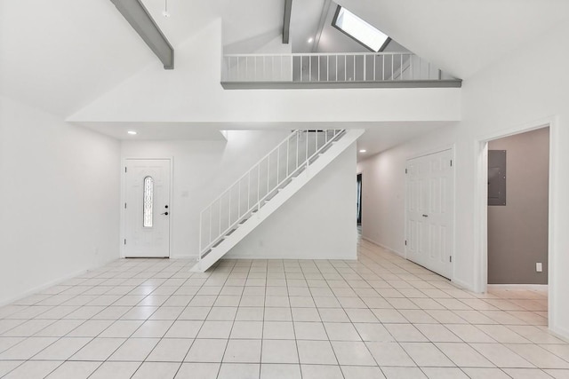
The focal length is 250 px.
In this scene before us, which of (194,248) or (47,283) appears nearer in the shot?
(47,283)

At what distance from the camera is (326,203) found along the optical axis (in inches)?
205

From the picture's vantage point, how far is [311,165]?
4.41 m

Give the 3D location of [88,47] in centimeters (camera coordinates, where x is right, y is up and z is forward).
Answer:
(-231, 167, 293)

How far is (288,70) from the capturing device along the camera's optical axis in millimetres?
5465

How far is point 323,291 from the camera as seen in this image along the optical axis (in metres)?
3.47

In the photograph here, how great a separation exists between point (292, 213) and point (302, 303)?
7.70 feet

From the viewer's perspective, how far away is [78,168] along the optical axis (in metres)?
4.08

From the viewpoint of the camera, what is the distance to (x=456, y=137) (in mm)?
3834

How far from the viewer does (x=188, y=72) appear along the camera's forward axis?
3826 mm

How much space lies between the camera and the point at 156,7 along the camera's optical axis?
3.21m

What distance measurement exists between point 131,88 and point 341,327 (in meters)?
4.27

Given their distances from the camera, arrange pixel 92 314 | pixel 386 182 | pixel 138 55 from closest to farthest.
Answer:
1. pixel 92 314
2. pixel 138 55
3. pixel 386 182

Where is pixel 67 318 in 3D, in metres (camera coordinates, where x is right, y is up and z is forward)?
(-2.35, -1.39, 2.70)

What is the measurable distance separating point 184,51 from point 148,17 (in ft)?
2.35

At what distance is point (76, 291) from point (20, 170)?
1731 millimetres

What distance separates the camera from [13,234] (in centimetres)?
309

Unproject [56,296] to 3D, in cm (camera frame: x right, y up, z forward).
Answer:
(-296, -140, 324)

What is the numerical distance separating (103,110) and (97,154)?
1.20m

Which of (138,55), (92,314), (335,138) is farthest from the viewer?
(335,138)

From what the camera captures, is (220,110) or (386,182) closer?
(220,110)

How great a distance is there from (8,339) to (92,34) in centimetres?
322

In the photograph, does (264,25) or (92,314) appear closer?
(92,314)
